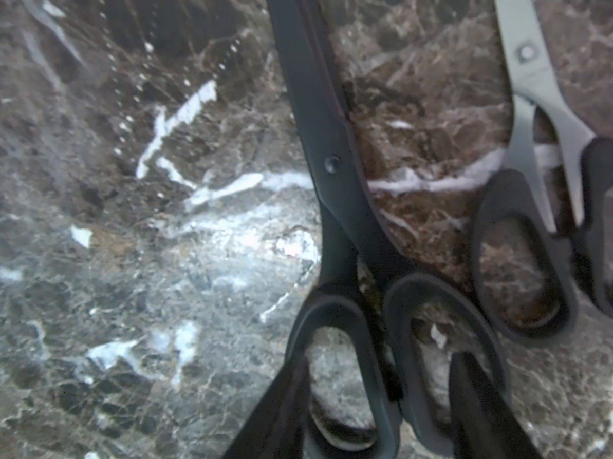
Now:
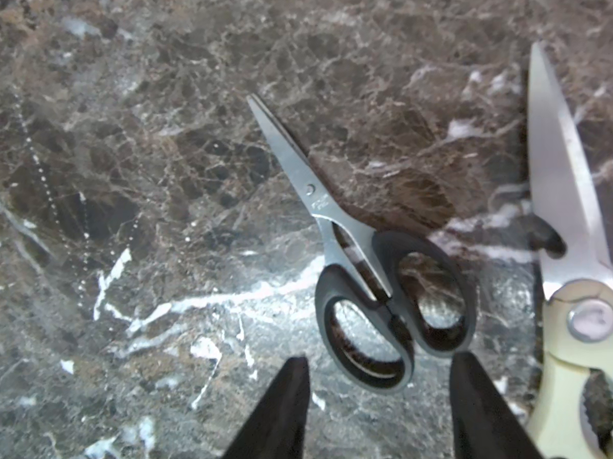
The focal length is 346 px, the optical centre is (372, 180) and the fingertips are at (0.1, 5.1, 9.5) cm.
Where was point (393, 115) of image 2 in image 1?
out of view
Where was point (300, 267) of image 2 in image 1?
[468, 159]
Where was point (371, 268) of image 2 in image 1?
[568, 180]
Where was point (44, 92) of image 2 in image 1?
out of view
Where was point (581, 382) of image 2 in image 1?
out of view
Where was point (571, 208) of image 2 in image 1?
out of view
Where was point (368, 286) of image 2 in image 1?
[551, 208]
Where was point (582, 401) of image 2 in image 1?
out of view
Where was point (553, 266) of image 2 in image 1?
out of view
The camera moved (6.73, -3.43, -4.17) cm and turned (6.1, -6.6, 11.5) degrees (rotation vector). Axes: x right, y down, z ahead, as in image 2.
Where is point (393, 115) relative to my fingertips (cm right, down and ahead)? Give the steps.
In image 1: out of view, so can't triangulate
Depth ≈ 12.4 cm
Right of the camera = (x - centre x) × depth / focal length = (393 - 372) × 12.4 / 346 = 0.8 cm
Down from the camera = (y - centre y) × depth / focal length = (115 - 180) × 12.4 / 346 = -2.3 cm
Offset = (right, down, depth) - fingertips = (0.8, -2.3, 12.4) - (0.1, 5.1, 9.5) = (0.7, -7.4, 2.9) cm
Would the fingertips close on that exact spot? no
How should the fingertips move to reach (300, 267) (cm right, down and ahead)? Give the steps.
In image 1: (468, 159)
Lens distortion: small
Corrected for the turn = (468, 159) rotated by (-6.1, 6.6, -11.5) degrees = (509, 172)
Disparity in x = 509 - 300 = 209 px
Pixels from centre = 509 - 372 = 137 px
Depth = (focal length × move right - pixels from centre × move ahead) / disparity = (346 × 6.73 - 137 × (-4.17)) / 209 = (2328.58 - (-571.29)) / 209 = 2899.87 / 209 = 13.9 cm
Right of the camera ≈ -2.9 cm
Down from the camera ≈ 3.3 cm
Offset = (right, down, depth) - fingertips = (-2.9, 3.3, 13.9) - (0.1, 5.1, 9.5) = (-3.0, -1.8, 4.4) cm
Would the fingertips close on that exact spot? no
